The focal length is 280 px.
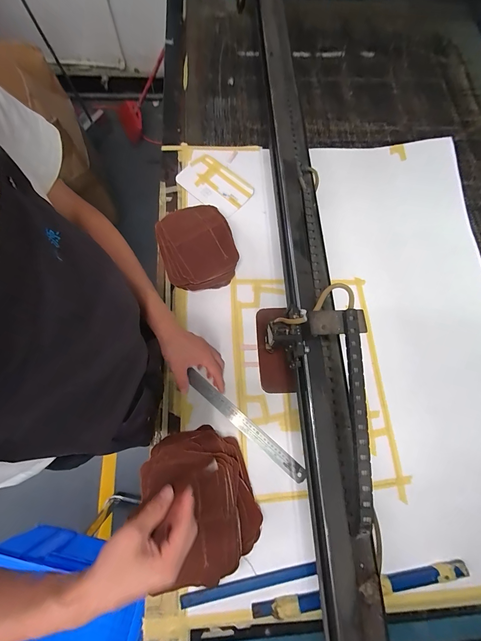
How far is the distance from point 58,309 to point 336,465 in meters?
0.47

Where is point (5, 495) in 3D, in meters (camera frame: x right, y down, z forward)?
(-0.891, 0.663, 1.060)

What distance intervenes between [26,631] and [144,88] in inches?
84.25

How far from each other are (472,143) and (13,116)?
3.675 ft

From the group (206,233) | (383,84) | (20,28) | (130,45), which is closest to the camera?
(206,233)

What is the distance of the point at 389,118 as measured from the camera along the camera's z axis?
84.6 centimetres

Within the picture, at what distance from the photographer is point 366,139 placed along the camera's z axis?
829 mm

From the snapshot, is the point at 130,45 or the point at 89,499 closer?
the point at 89,499

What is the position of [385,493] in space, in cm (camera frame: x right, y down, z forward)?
(30.2, 36.1, 58.4)

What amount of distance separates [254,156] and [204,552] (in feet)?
3.05

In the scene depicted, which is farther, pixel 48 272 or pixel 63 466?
pixel 63 466

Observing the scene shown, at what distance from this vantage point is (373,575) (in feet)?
1.42

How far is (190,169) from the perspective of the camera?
779 millimetres

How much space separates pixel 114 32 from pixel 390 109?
1505mm

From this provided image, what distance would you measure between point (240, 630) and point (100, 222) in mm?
727

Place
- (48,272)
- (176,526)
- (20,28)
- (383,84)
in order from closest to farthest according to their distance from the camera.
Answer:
(48,272) < (176,526) < (383,84) < (20,28)

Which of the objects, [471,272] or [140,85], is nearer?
[471,272]

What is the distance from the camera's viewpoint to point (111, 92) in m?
1.58

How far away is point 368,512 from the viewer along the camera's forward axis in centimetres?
38.3

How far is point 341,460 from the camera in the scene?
0.48m

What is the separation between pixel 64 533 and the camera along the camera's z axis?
71.7cm

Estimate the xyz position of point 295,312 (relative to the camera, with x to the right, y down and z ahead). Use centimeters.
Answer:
(10.0, -1.5, 50.5)

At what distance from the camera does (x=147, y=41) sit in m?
1.42
